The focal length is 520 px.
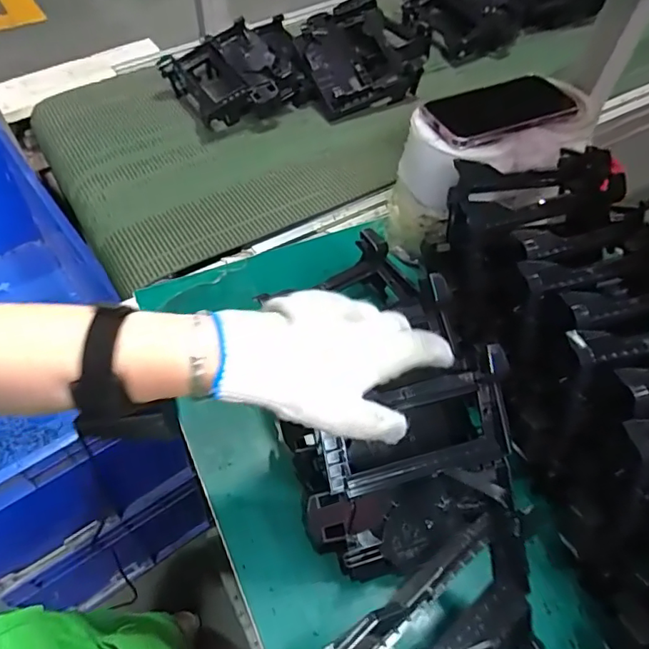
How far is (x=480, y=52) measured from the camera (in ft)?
3.27

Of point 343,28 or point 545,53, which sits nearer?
point 343,28

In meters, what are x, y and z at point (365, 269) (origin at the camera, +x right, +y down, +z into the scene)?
(0.047, -0.062, 0.604)

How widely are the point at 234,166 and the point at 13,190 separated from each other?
0.77 metres

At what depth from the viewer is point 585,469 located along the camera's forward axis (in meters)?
0.43

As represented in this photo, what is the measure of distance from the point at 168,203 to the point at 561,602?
0.66 metres

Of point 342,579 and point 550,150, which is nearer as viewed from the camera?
point 342,579

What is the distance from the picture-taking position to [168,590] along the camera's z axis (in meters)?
1.15

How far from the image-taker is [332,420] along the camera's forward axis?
0.34 meters

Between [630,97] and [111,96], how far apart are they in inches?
35.53

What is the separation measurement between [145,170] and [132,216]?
106mm

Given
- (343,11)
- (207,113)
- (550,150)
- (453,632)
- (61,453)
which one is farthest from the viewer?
(343,11)

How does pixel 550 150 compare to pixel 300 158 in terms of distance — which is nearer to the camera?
pixel 550 150

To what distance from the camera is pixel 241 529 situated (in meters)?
0.47

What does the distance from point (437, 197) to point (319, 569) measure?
1.340ft

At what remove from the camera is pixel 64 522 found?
34.32 inches

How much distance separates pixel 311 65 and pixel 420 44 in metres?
0.22

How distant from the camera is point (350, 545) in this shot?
0.41 metres

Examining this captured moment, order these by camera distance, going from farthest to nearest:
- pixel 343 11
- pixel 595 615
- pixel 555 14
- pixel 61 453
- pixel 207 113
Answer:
pixel 555 14 → pixel 343 11 → pixel 207 113 → pixel 61 453 → pixel 595 615

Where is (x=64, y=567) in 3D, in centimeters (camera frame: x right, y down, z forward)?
(-46.6, 43.7, 90.4)

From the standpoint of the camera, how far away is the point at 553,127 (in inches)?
23.37

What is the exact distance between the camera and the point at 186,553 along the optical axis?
1187 mm

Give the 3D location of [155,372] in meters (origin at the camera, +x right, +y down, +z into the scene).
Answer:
(-0.106, 0.030, 0.323)
